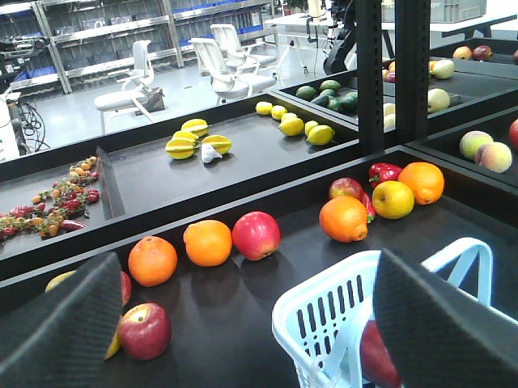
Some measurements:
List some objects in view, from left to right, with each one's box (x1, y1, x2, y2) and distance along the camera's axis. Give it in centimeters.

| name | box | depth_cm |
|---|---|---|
| red apple | [118, 302, 172, 361] | 59.0 |
| orange fruit | [128, 236, 178, 287] | 73.8 |
| orange fruit | [183, 220, 233, 267] | 75.9 |
| white office chair | [189, 38, 276, 104] | 300.7 |
| red apple | [232, 211, 282, 261] | 75.3 |
| white plastic basket | [272, 238, 493, 388] | 51.1 |
| orange fruit | [319, 196, 367, 242] | 76.2 |
| red apple | [329, 177, 364, 201] | 87.0 |
| red apple | [360, 320, 401, 388] | 48.5 |
| red bell pepper | [369, 162, 402, 188] | 91.8 |
| yellow apple | [372, 181, 414, 219] | 81.0 |
| orange fruit | [397, 162, 444, 205] | 84.1 |
| peach | [459, 130, 493, 160] | 100.5 |
| red apple | [472, 45, 493, 61] | 183.9 |
| peach | [474, 141, 512, 173] | 91.5 |

